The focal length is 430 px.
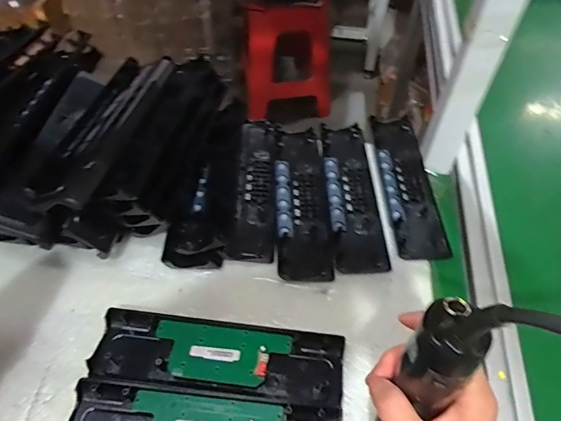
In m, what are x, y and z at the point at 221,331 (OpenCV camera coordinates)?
(-0.060, 0.125, 0.443)

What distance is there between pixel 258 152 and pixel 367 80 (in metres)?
1.596

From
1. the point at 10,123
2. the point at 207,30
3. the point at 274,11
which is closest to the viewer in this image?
the point at 10,123

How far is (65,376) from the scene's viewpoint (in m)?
0.429

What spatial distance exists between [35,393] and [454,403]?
1.255 ft

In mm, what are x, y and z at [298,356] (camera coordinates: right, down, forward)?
(18, 148, 434)

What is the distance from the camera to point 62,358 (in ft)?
1.445

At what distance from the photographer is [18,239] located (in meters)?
0.471

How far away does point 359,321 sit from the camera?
47.2 cm

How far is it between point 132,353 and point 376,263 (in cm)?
28.4

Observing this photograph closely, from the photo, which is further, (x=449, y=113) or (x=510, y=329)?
(x=449, y=113)

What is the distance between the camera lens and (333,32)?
84.30 inches

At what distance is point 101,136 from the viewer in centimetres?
47.7

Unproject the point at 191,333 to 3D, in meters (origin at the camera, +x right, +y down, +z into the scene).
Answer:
(-0.092, 0.127, 0.444)

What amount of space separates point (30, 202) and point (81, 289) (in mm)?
109

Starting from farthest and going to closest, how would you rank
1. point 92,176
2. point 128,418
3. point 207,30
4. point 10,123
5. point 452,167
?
point 207,30
point 452,167
point 10,123
point 92,176
point 128,418

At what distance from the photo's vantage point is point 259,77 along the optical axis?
1744mm

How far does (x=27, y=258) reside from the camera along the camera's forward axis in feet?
1.683

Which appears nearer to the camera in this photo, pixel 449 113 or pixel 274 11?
pixel 449 113

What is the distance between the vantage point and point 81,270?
50.5 centimetres

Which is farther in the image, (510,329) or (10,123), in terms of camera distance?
(10,123)

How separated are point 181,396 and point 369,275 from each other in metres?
0.238

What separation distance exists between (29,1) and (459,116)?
88.74 inches
